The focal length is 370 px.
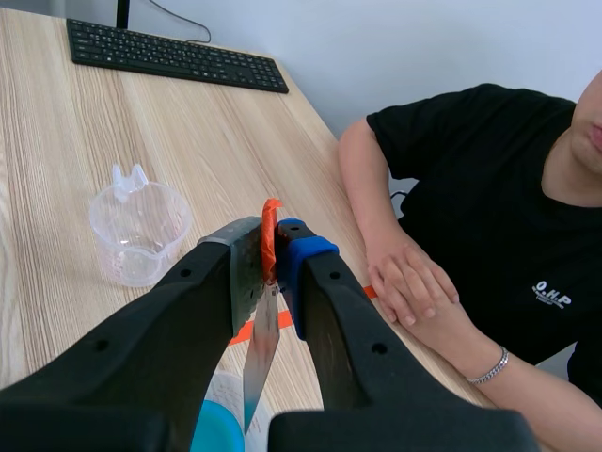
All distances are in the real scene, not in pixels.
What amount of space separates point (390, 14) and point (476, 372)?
0.697 meters

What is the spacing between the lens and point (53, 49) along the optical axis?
0.595 meters

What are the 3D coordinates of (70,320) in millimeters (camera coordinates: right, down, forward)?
(-228, 93, 351)

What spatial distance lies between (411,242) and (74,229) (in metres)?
0.442

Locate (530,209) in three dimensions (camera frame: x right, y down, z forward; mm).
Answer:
(331, -21, 538)

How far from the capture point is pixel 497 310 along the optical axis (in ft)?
1.955

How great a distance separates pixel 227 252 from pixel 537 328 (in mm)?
622

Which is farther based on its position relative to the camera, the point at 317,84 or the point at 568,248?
the point at 317,84

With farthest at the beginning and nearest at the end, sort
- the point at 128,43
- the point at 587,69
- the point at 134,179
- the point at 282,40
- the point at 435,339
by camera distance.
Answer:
the point at 282,40 > the point at 587,69 > the point at 128,43 > the point at 435,339 > the point at 134,179

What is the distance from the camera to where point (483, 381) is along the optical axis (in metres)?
0.479

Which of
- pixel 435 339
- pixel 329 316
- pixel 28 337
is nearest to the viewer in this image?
pixel 329 316

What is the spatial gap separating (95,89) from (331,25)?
20.17 inches

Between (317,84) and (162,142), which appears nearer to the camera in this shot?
(162,142)

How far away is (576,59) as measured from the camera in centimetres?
70.8

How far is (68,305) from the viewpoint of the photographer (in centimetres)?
35.9

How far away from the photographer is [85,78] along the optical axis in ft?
1.909

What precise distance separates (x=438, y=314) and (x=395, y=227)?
0.495 ft

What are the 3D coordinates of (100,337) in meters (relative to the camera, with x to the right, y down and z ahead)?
(-0.037, 0.020, 0.065)

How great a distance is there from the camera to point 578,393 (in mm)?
482

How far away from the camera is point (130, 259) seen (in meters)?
0.344

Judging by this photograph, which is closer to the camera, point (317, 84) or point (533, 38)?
point (533, 38)

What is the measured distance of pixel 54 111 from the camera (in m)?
0.511

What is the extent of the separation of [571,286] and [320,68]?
0.682 metres
